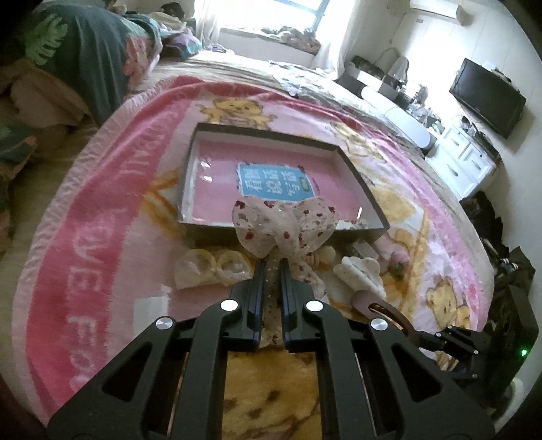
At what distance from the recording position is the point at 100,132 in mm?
258

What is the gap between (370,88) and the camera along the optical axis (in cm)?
186.1

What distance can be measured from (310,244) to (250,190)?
18.1 centimetres

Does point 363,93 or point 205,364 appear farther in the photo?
point 363,93

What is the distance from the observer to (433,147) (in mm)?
1307

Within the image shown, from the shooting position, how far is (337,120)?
2.154ft

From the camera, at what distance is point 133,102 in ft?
1.094

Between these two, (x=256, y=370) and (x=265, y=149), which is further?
(x=265, y=149)

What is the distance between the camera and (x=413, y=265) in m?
0.306

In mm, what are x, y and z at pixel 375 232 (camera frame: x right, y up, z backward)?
(155, -25, -282)

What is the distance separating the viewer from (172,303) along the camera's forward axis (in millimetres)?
170

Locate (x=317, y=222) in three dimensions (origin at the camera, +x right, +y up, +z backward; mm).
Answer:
(31, -4, -135)

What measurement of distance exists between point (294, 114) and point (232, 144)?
0.299 metres

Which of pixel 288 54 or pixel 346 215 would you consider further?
pixel 288 54

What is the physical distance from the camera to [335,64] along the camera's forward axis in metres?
2.054

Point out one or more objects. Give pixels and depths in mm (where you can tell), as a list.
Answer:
- bright window [271,16]
- pink teddy-bear blanket [112,189]: 231 mm
- television [487,96]

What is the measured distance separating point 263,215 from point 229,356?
0.131 meters

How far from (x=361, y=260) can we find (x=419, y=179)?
57.7cm
